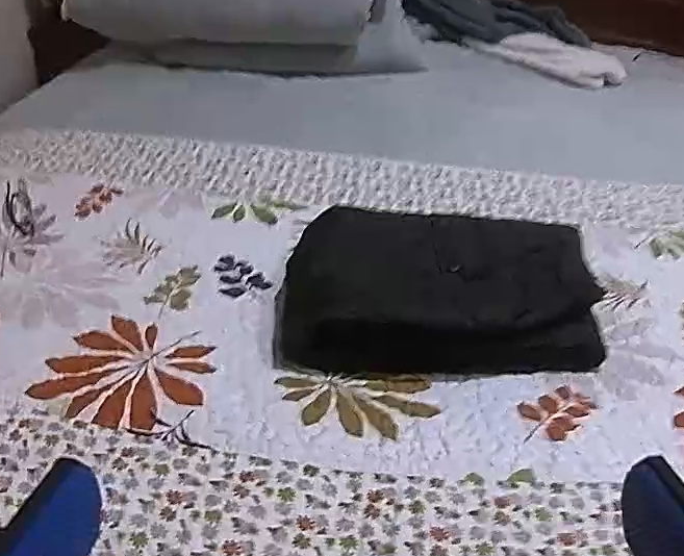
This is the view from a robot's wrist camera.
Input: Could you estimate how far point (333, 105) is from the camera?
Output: Approx. 123.7 centimeters
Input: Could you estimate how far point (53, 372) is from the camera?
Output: Approx. 55.9 centimeters
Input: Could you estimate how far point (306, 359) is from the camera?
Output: Approx. 60.7 centimeters
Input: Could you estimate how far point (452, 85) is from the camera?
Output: Approx. 137.6 centimeters
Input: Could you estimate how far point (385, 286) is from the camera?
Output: Approx. 61.6 centimeters
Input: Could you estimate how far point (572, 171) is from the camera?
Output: Approx. 104.9 centimeters
